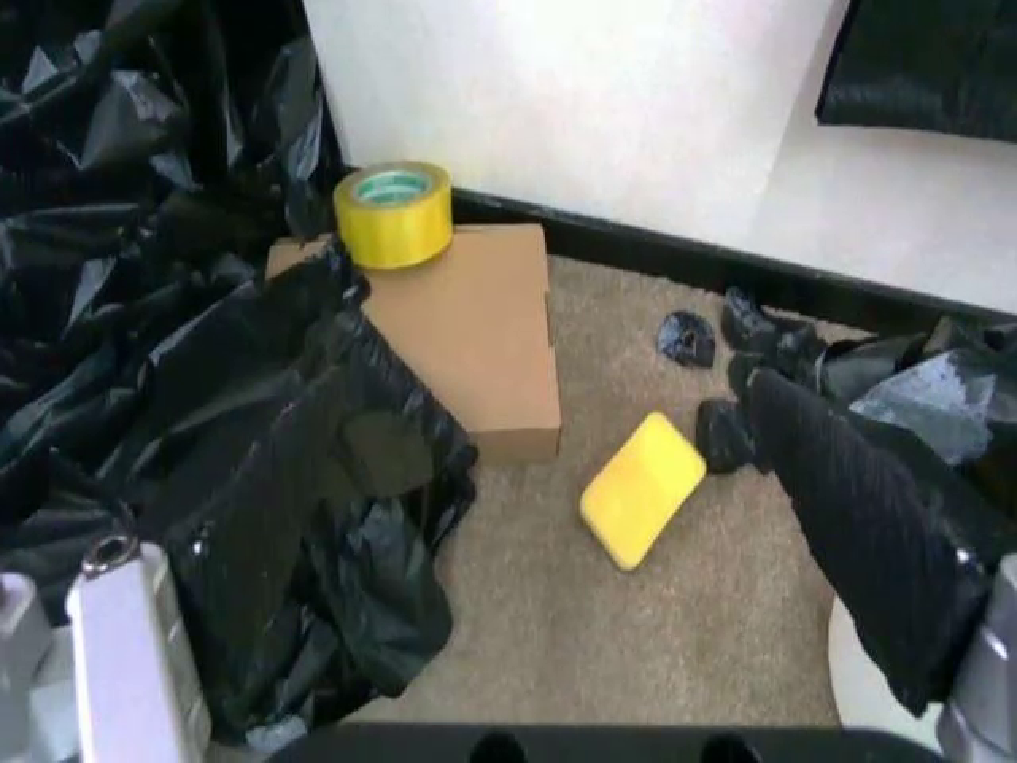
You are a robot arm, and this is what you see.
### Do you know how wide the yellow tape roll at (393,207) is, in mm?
112

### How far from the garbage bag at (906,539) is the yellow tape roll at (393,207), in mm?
471

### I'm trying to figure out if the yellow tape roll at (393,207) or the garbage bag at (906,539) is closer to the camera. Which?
garbage bag

